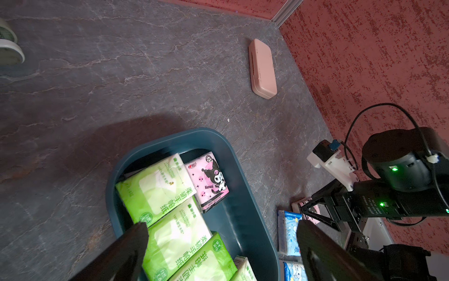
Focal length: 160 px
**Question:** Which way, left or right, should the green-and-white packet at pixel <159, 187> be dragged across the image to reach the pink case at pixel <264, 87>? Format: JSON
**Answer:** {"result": "right"}

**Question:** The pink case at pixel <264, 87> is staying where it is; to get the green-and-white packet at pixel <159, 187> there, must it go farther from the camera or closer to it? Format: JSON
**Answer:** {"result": "farther"}

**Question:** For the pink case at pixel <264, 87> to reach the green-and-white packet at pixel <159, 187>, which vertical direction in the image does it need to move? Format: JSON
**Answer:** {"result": "down"}

